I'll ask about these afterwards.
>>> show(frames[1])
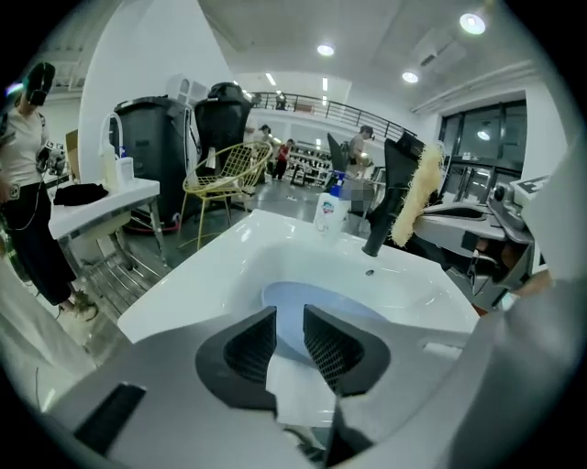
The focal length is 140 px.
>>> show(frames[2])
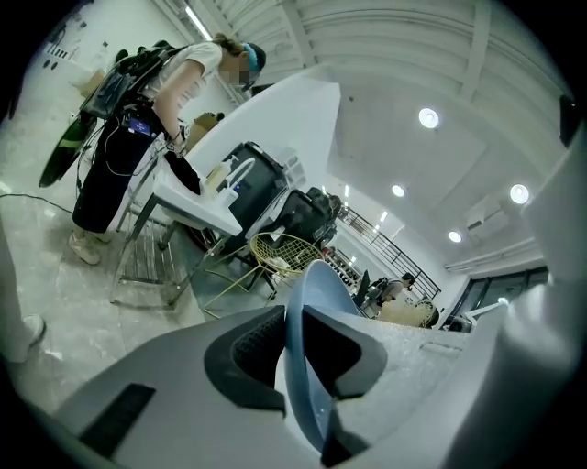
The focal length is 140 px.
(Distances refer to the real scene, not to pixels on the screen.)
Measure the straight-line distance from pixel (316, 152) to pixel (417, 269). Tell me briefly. Close to 603.0 cm.
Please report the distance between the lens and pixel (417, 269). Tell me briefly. Approximately 461.8 cm.
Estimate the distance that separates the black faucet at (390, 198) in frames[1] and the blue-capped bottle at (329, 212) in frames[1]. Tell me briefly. Around 15.5 cm, point to point.
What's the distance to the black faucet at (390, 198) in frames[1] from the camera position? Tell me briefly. 28.5 cm.
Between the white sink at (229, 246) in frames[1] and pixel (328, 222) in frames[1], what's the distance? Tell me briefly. Best guess: 21.7 cm.
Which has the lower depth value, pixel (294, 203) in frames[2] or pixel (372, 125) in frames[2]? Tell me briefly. I'd say pixel (294, 203) in frames[2].
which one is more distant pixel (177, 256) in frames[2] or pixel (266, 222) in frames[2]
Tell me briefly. Pixel (266, 222) in frames[2] sits farther back.
